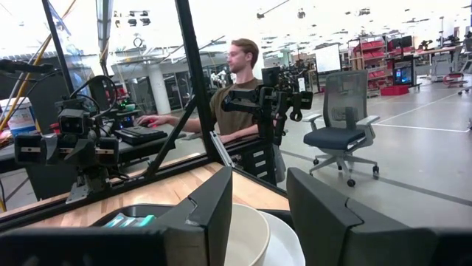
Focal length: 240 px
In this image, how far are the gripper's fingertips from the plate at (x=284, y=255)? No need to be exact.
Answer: 288 mm
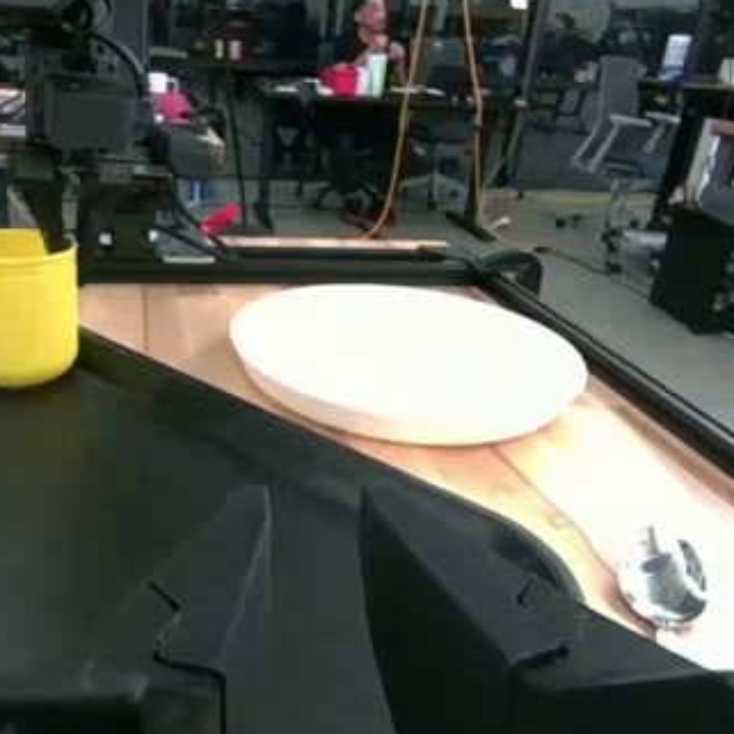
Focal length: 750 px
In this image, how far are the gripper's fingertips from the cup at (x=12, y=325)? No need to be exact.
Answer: 410 mm
